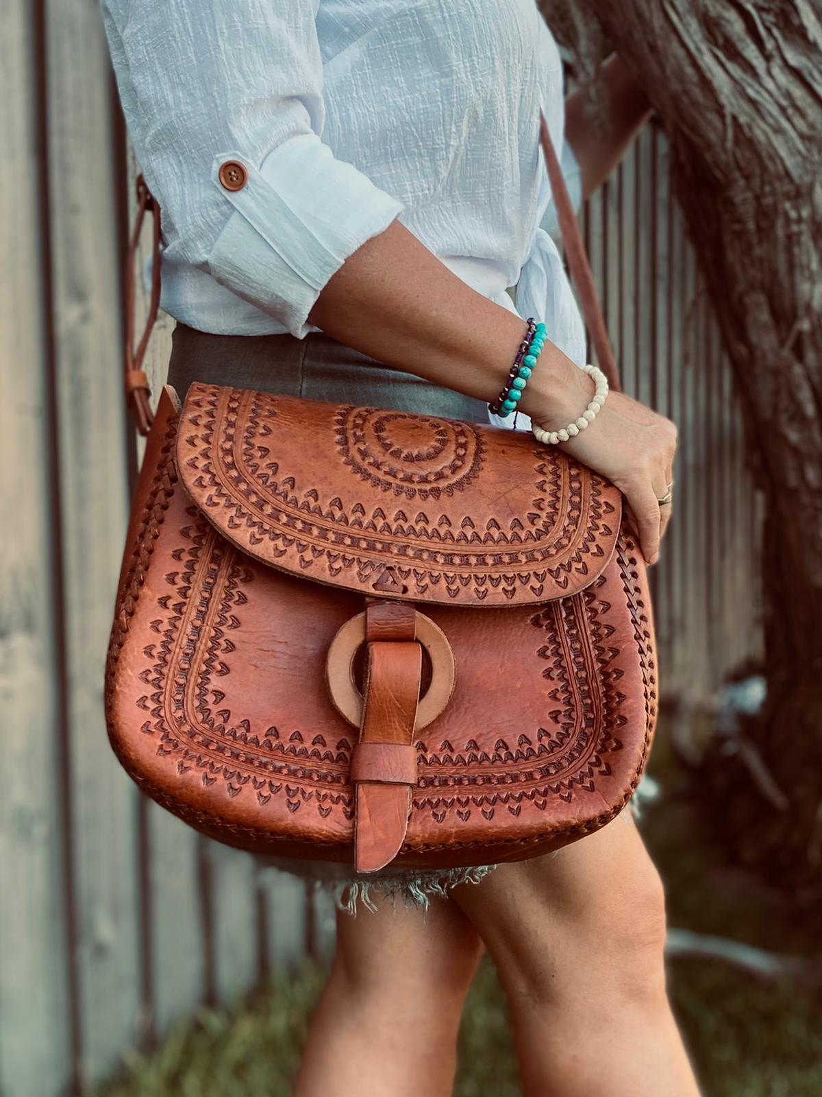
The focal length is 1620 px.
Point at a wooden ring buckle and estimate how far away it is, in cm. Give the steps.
Pixel: (349, 683)
Edges: (326, 669), (455, 672)
Apparent span = sqrt((455 - 326)^2 + (672 - 669)^2) = 129 px
Physical span: about 7.3 cm
Distance = focal length * physical span / apparent span = 1620 * 7.3 / 129 = 91.7 cm
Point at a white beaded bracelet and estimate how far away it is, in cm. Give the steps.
Pixel: (583, 417)
Edges: (548, 444), (607, 378)
Apparent span = sqrt((607 - 548)^2 + (444 - 378)^2) = 89 px
Physical span: about 5.2 cm
Distance = focal length * physical span / apparent span = 1620 * 5.2 / 89 = 94.7 cm
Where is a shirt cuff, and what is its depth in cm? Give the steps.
Pixel: (294, 226)
Edges: (241, 296), (340, 160)
Apparent span = sqrt((340 - 241)^2 + (296 - 160)^2) = 168 px
Physical span: about 9.2 cm
Distance = focal length * physical span / apparent span = 1620 * 9.2 / 168 = 88.7 cm
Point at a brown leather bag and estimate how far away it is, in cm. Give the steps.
Pixel: (379, 630)
Edges: (127, 548), (653, 718)
Apparent span = sqrt((653 - 127)^2 + (718 - 548)^2) = 553 px
Physical span: about 31.5 cm
Distance = focal length * physical span / apparent span = 1620 * 31.5 / 553 = 92.3 cm
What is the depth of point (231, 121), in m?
0.870
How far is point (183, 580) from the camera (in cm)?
91.3
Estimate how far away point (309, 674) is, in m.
0.917
